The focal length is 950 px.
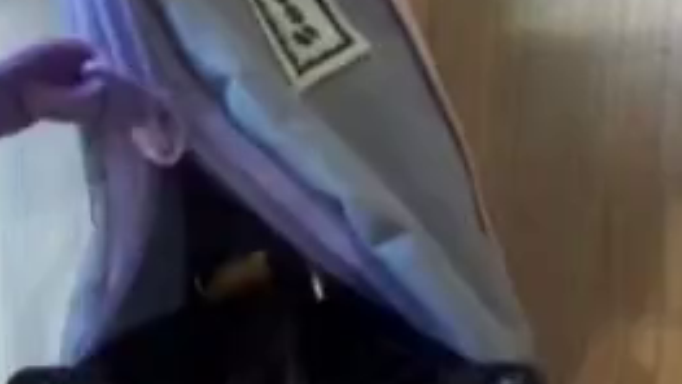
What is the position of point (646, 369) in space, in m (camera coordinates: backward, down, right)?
(-0.240, 0.045, 0.076)

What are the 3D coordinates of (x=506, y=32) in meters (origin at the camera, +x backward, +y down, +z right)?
(-0.236, -0.038, 0.039)

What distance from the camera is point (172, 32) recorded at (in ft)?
0.547

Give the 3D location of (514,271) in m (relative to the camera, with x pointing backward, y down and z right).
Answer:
(-0.243, 0.020, 0.044)

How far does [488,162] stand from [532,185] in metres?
0.012

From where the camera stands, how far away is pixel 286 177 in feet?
0.545

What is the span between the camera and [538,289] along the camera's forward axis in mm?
243

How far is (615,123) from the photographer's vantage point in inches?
9.22

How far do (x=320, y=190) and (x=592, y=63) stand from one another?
9.7 cm

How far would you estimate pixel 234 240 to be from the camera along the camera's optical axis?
0.173m

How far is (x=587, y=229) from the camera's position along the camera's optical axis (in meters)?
0.238

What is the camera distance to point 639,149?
23.4cm

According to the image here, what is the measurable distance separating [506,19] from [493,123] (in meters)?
0.025

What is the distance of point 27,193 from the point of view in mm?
264

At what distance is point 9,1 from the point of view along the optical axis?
258 millimetres
